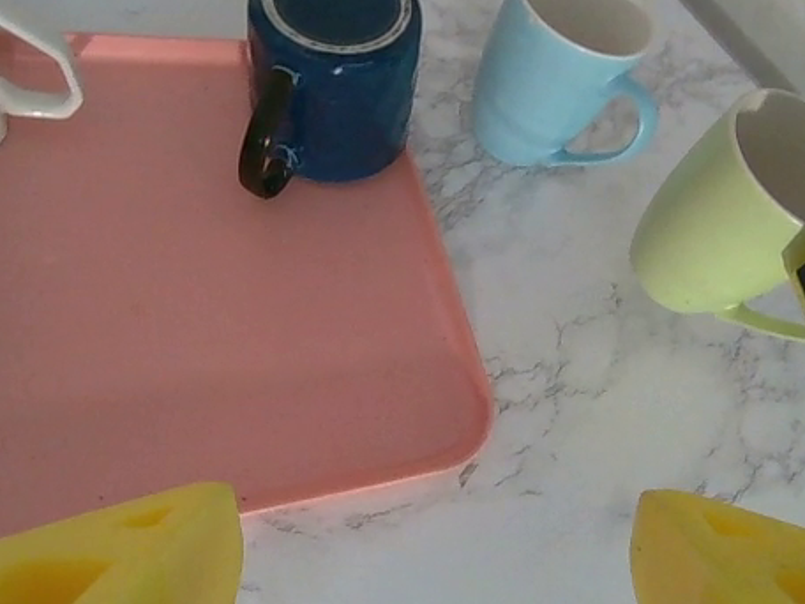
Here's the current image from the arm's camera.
If this photo were rotated 90 degrees counterclockwise, would the handle seen at 263,173 be below or above the yellow mug seen at 789,179? Format: JSON
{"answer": "below"}
Passing an item from the spot of the light blue mug seen at 534,89 to the spot of the dark blue mug seen at 334,18, which image direction does it move: right or left? Format: JSON
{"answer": "left"}
If a flashlight at the yellow mug seen at 789,179 were aimed straight at the handle seen at 263,173, which way across the photo would its beam point, left or right? Format: JSON
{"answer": "left"}
Turn the image a quarter turn anticlockwise: which of the dark blue mug seen at 334,18 or the handle seen at 263,173 is then nearer the right-hand edge? Format: JSON
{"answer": "the handle"}
